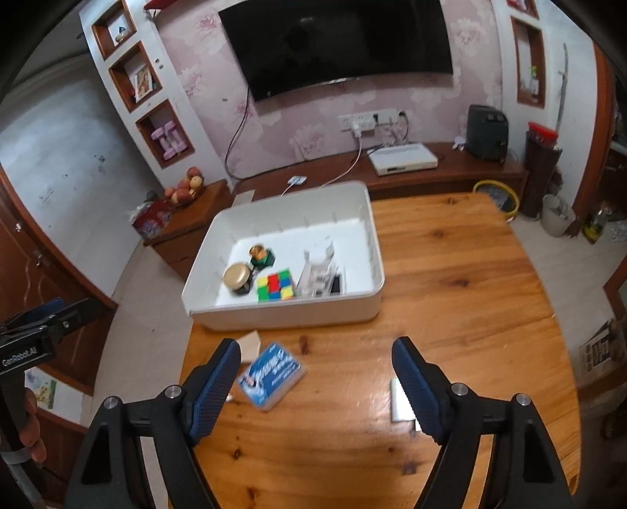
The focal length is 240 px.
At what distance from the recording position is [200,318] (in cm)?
33.3

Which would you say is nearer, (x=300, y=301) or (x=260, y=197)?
(x=300, y=301)

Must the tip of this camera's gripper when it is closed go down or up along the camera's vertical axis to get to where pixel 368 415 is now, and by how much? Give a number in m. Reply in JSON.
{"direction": "down", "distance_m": 0.132}

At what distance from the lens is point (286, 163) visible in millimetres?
1293

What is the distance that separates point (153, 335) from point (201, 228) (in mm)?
819

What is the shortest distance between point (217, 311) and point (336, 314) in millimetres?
162

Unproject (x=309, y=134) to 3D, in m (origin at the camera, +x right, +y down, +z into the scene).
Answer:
(-0.042, -0.769, 1.149)

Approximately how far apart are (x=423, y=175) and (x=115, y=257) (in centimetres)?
244.0

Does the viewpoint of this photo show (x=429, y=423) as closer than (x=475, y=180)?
Yes

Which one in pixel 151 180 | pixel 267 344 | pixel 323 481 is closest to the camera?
pixel 323 481

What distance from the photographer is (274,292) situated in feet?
1.095

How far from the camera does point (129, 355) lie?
120.9cm

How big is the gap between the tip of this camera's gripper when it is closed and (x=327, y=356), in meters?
0.199

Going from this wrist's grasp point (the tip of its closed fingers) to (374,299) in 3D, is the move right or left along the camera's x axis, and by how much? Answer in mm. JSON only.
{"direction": "right", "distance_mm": 65}

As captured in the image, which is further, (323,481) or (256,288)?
(256,288)

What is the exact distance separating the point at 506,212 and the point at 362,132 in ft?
2.799

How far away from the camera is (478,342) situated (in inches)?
10.45

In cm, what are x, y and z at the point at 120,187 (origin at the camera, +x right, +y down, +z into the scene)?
(-191.8, -86.4, 164.3)

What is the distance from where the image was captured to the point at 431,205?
0.440 meters

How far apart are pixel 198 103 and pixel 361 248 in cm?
123.9

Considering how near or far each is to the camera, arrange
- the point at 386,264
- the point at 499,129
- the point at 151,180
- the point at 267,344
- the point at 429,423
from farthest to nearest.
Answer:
1. the point at 151,180
2. the point at 499,129
3. the point at 386,264
4. the point at 267,344
5. the point at 429,423

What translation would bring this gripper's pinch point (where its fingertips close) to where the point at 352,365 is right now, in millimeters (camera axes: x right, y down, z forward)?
(45, 80, 169)

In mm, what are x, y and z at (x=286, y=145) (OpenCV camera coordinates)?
(-174, -726, 1201)

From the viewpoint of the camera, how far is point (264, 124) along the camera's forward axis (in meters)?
1.090

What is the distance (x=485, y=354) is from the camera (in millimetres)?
253

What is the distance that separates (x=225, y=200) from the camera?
3.898ft

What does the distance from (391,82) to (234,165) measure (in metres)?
1.002
